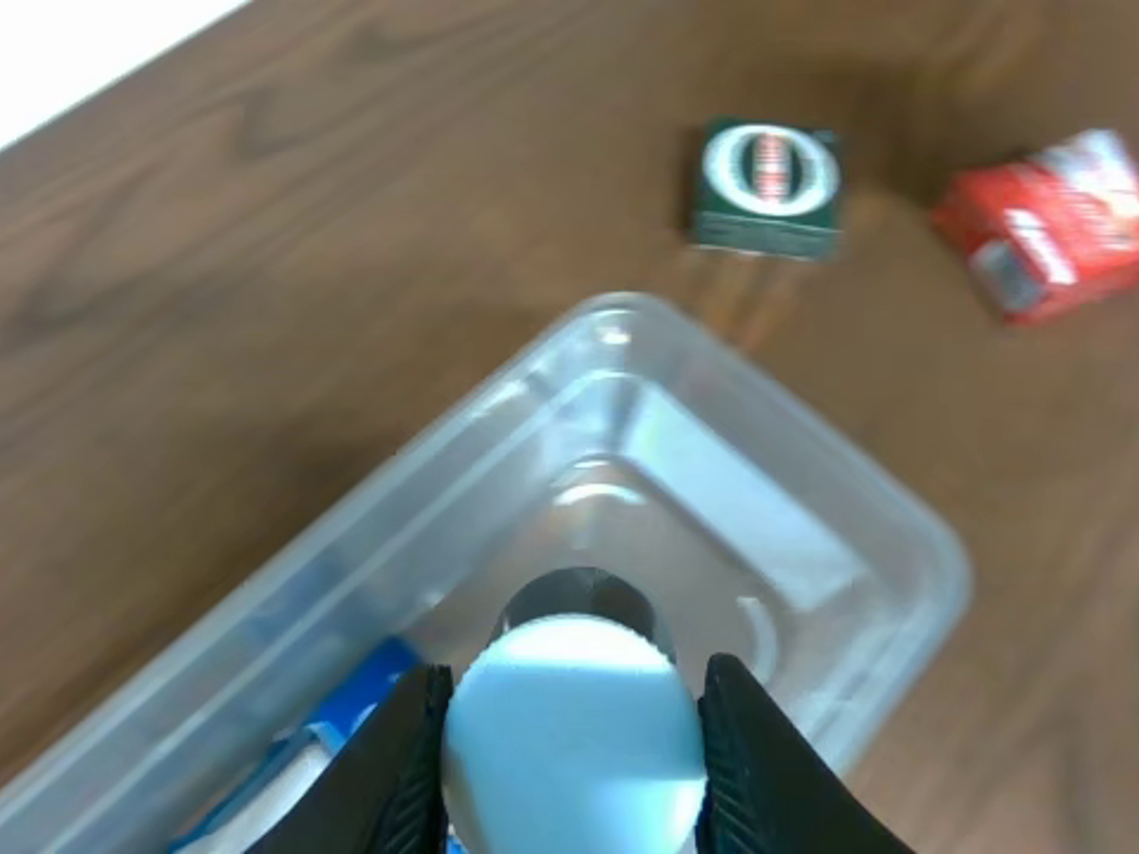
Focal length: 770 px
Which vertical edge of the picture, left or right, is nearest to the red-and-white box near 1061,226?
right
To push the red-and-white box near 1061,226 out of the shot without it ever being centred, should the camera turn right or left?
left
